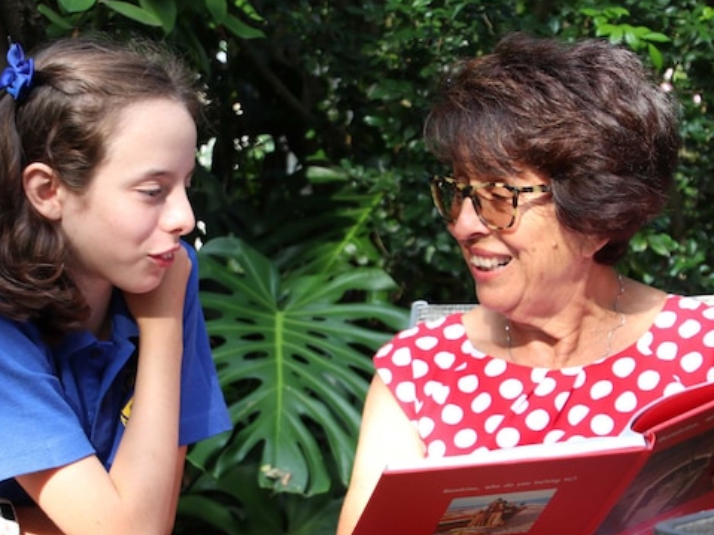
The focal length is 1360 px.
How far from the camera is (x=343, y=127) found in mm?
4127

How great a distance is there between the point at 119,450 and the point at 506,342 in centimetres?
71

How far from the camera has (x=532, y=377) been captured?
7.02 feet

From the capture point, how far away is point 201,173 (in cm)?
381

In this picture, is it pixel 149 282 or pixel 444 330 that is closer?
pixel 149 282

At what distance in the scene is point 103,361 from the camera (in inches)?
76.9

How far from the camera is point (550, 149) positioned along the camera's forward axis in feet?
6.68

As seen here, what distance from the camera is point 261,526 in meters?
3.38

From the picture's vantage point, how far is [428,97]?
377 centimetres

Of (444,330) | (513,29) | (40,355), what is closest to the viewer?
(40,355)

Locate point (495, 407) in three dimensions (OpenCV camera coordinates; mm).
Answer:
(217, 219, 2136)

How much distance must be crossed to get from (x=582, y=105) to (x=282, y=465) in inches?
48.1

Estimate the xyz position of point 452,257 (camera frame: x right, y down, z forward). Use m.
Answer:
(0.26, -0.03, 3.76)

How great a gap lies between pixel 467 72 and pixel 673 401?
863 millimetres

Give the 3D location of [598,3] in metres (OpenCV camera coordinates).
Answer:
(0.65, -0.71, 3.65)

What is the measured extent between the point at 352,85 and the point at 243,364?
3.74 ft

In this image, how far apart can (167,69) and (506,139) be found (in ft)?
1.70

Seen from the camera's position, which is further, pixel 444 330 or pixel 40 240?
pixel 444 330

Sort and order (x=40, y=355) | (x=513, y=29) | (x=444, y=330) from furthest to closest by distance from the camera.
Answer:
(x=513, y=29)
(x=444, y=330)
(x=40, y=355)

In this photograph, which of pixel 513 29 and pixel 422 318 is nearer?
pixel 422 318

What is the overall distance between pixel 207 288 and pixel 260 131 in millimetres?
672

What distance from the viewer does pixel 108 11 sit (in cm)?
323

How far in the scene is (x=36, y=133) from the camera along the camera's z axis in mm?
1899
